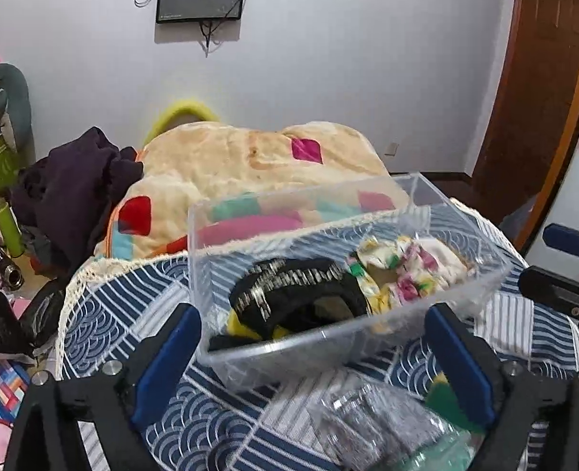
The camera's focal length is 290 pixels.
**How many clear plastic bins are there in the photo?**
There is one clear plastic bin.

**How far back from the lens is the cream blanket @ x=237, y=165 in inches? A rough figure will do.**
27

**Need to know if the surface at x=154, y=151 is further from the camera than the dark purple garment @ x=74, y=189. Reply YES or NO.**
YES

**What's the camera depth reading for the surface at x=461, y=42 in inches? A rough figure will do.**
56

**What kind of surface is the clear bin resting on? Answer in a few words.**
A striped, patterned cloth

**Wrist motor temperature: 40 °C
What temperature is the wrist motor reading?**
The wrist motor is reading 40 °C.

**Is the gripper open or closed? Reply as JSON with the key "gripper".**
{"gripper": "open"}

